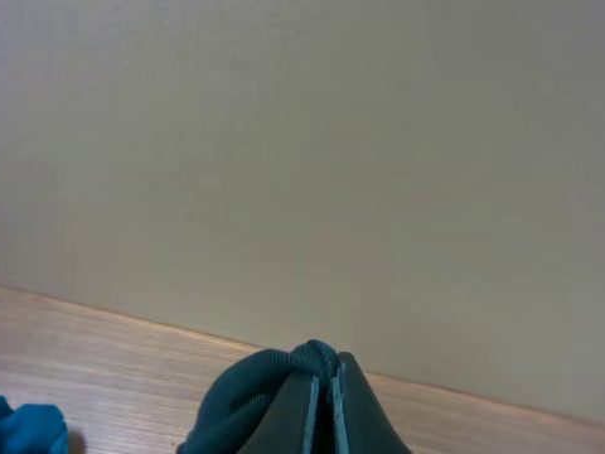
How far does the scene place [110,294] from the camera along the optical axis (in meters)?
0.60

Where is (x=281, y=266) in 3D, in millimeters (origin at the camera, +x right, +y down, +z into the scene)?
(-25, 50, 515)

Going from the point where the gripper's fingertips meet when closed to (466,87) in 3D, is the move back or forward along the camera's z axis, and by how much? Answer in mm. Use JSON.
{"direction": "forward", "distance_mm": 257}

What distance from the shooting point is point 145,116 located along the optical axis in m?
0.43

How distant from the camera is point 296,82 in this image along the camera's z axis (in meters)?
0.38

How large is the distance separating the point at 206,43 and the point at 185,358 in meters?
0.41

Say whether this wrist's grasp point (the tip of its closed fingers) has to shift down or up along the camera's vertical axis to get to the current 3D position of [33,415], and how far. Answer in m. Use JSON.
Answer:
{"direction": "down", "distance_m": 0.154}

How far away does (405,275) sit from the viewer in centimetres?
49.1

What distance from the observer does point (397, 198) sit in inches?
17.01

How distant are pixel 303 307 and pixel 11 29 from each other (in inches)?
16.78

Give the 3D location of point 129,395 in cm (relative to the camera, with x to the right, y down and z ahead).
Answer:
(-21.4, 20.9, 52.1)

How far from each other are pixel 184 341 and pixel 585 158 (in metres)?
0.54

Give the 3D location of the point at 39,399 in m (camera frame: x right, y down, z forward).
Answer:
(-0.309, 0.203, 0.500)

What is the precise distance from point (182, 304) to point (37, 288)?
21.9 centimetres

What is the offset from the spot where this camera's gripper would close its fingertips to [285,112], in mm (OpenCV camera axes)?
(-22, -144, 302)

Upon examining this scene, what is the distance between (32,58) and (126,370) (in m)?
0.38

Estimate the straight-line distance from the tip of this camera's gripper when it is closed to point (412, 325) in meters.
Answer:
0.47

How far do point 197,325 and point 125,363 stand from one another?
0.10 metres

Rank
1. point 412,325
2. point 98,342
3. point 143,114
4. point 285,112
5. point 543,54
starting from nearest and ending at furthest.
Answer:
point 543,54, point 285,112, point 143,114, point 412,325, point 98,342

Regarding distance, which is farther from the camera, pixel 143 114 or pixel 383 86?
pixel 143 114

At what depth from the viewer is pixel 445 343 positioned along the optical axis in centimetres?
54.6

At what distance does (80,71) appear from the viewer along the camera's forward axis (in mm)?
409

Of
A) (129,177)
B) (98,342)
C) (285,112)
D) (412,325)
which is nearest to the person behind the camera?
(285,112)

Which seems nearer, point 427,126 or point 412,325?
point 427,126

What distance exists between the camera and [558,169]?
38.2cm

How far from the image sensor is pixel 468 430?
54.8 cm

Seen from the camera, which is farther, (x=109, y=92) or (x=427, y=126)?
(x=109, y=92)
